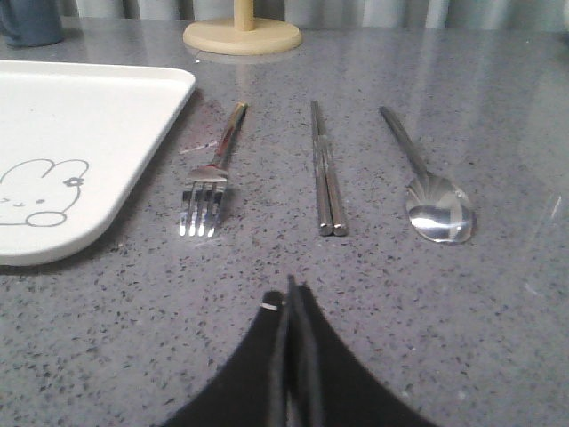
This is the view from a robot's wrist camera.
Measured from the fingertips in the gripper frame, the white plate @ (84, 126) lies 15.3 cm to the left, 0.8 cm up and 23.1 cm forward.
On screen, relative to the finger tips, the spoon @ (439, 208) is higher.
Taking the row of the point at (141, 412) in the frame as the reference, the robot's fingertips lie above it.
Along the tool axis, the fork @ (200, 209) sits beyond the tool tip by 12.3 cm.
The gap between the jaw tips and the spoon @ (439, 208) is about 16.6 cm.
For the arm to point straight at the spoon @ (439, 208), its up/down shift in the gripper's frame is 2.1 cm down.
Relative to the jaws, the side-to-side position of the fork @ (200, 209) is 4.8 cm to the left.
